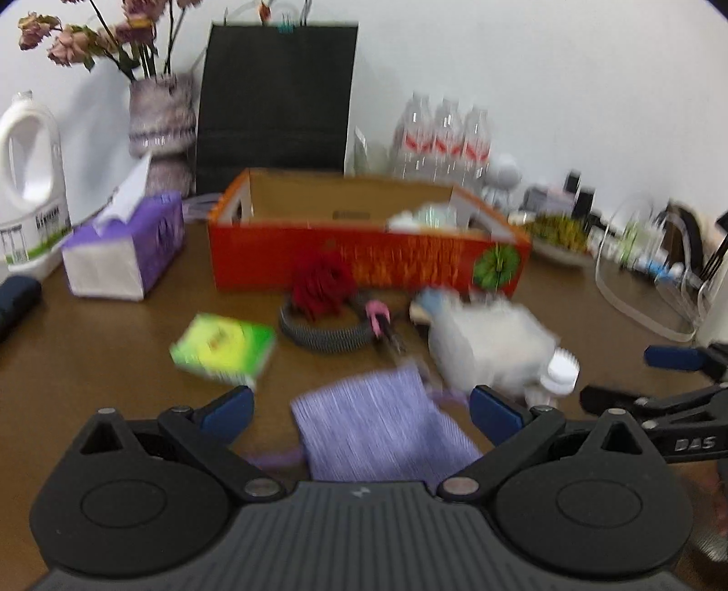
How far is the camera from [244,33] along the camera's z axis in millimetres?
397

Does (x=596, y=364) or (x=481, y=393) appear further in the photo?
(x=596, y=364)

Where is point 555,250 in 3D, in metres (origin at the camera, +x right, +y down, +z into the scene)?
(0.296, -0.084, 0.457)

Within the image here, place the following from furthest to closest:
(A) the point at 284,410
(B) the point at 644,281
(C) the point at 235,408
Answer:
(B) the point at 644,281, (A) the point at 284,410, (C) the point at 235,408

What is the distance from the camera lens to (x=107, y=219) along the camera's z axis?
0.808ft

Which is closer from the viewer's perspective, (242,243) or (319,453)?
(319,453)

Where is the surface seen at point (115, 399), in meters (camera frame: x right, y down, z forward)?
(-0.174, 0.067, 0.186)

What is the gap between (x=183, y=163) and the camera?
20.58 inches

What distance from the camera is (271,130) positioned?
19.39 inches

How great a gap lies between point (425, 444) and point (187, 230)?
1.387ft

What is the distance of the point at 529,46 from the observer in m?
0.52

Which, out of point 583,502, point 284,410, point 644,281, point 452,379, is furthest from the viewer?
point 644,281

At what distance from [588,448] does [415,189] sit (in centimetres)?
49.5

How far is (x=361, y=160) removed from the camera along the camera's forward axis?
62.1 centimetres

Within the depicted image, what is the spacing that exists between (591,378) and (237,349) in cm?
30.7

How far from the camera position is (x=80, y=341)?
0.730 feet

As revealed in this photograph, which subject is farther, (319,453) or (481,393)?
(319,453)

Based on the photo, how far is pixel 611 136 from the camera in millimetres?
645

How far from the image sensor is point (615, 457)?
0.06 m

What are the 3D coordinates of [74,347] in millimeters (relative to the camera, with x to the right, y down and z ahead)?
(-252, 37, 215)

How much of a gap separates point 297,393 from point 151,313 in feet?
0.55

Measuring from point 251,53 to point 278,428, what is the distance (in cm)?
54.8

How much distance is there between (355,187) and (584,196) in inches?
21.76
